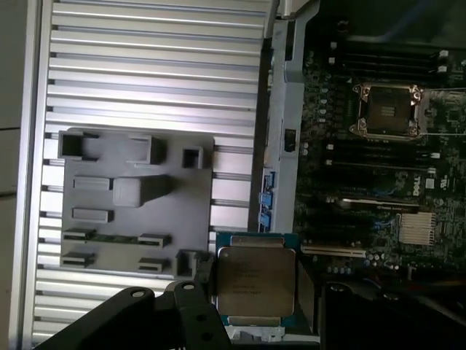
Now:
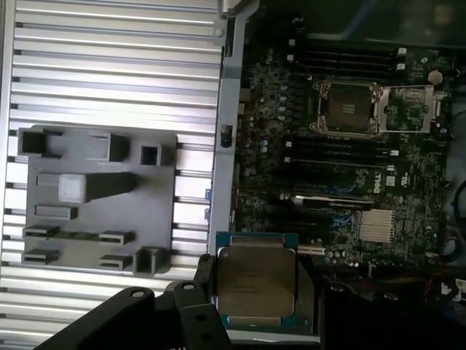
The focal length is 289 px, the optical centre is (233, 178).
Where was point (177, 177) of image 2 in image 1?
[214, 180]
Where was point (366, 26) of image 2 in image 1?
[410, 29]
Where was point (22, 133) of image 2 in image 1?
[62, 136]
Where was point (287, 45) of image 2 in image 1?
[329, 48]
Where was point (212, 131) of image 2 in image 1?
[250, 134]
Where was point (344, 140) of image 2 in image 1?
[384, 143]
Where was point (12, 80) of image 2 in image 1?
[48, 83]
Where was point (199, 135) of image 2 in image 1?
[236, 138]
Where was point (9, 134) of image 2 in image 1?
[45, 137]
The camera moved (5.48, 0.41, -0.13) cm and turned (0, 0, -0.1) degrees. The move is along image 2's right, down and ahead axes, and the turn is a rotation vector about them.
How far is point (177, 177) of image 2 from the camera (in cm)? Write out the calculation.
Match in image 1: (214, 180)
Lens distortion: small
With the camera's turn undone = (214, 180) rotated by (0, 0, 0.1) degrees = (214, 180)
Shift in x = 214 − 177 = 37 px
Pixels from centre = 214 − 233 = -19 px
Depth = (focal length × move right − pixels from centre × move ahead) / shift = (289 × 5.48 − (-19) × (-0.13)) / 37 = (1583.72 − 2.47) / 37 = 1581.25 / 37 = 42.7 cm
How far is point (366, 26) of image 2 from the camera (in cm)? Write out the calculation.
Match in image 1: (410, 29)
Lens distortion: small
With the camera's turn undone = (410, 29) rotated by (0, 0, 0.1) degrees = (410, 29)
Shift in x = 410 − 366 = 44 px
Pixels from centre = 410 − 233 = 177 px
Depth = (focal length × move right − pixels from centre × move ahead) / shift = (289 × 5.48 − 177 × (-0.13)) / 44 = (1583.72 − (-23.01)) / 44 = 1606.73 / 44 = 36.5 cm
